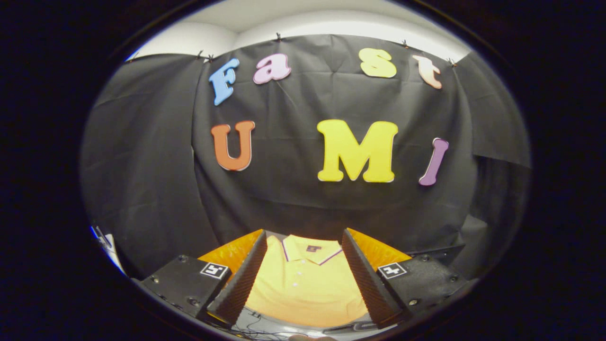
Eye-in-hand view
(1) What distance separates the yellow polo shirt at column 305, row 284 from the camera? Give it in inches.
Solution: 8.7 in
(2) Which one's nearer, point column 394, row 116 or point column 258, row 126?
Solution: Point column 394, row 116
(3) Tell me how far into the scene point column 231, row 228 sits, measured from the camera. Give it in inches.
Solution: 33.2 in
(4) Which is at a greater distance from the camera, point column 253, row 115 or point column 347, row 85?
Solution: Point column 253, row 115
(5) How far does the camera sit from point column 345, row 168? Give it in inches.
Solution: 25.2 in
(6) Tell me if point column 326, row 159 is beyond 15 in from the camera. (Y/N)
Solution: Y
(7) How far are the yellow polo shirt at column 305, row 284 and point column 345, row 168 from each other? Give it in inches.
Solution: 20.8 in
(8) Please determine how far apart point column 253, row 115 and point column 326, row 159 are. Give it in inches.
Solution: 16.2 in
